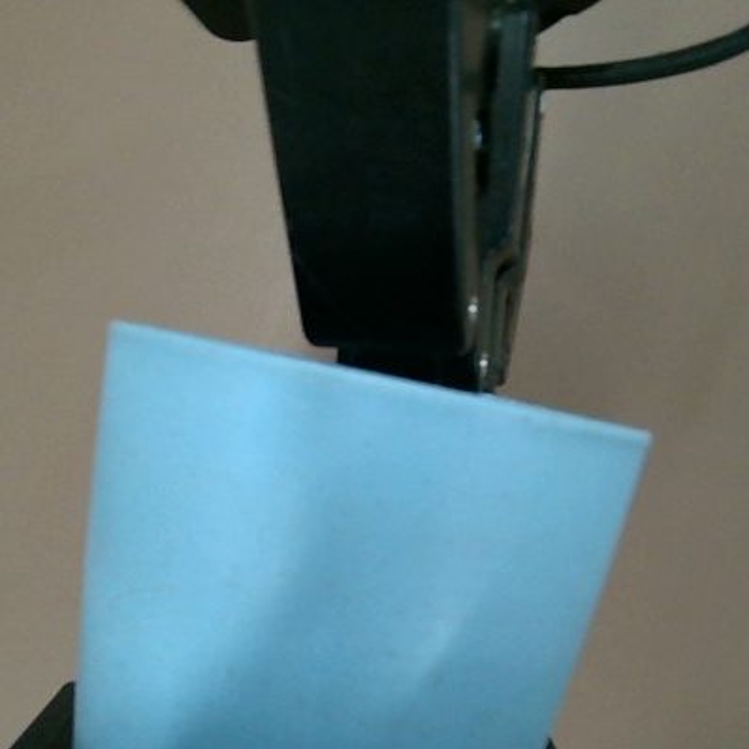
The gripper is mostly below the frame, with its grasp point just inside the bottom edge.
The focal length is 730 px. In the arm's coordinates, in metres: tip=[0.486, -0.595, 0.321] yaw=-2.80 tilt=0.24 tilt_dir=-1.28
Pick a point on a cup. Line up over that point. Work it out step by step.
Cup: pixel (345, 565)
Where the gripper would land: (291, 735)
Offset right in the image ≈ 0.012 m
Offset up in the image ≈ 0.037 m
Image right, in the arm's axes = (cos(yaw), sin(yaw)) = (cos(-2.80), sin(-2.80)) = (-0.942, -0.335)
Image up, in the arm's axes = (-sin(yaw), cos(yaw)) = (0.335, -0.942)
Move = offset right × image right + offset up × image up = 0.012 × (-0.942, -0.335) + 0.037 × (0.335, -0.942) = (0.001, -0.039) m
Target = tip + move = (0.486, -0.595) + (0.001, -0.039) = (0.487, -0.634) m
Distance to move = √(0.001² + (-0.039)²) = 0.039 m
Lined up before moving (within 0.02 m)? 0.039 ≥ 0.02, so no
